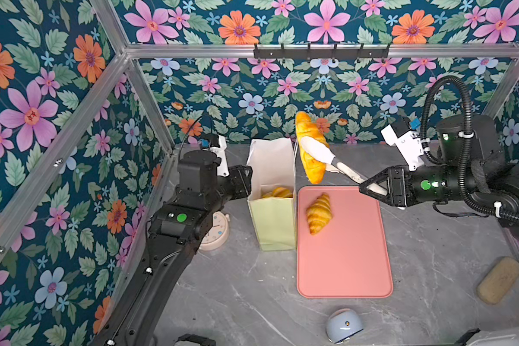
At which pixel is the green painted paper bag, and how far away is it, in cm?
(272, 197), 76.1 cm
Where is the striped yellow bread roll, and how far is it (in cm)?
(279, 192), 95.2 cm
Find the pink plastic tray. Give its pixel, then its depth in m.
(342, 252), 0.966 m
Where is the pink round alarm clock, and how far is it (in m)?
(215, 239), 0.951 m
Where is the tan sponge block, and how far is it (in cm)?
(493, 287), 85.6 cm
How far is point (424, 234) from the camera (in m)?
0.99
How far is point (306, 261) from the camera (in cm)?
92.9
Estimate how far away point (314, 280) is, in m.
0.89
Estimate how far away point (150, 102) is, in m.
1.09
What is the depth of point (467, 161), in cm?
43.4
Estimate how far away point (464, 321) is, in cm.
83.7
